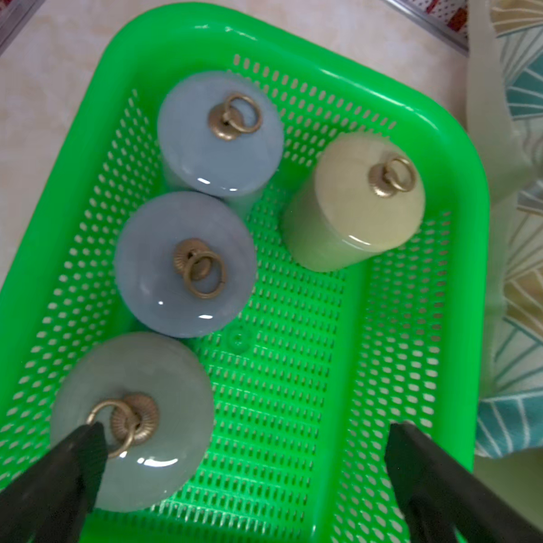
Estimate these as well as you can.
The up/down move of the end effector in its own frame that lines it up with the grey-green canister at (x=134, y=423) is 3.5 cm down.
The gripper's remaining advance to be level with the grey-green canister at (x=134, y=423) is 3.2 cm.
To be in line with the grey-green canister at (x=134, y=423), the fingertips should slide 4.9 cm to the left.
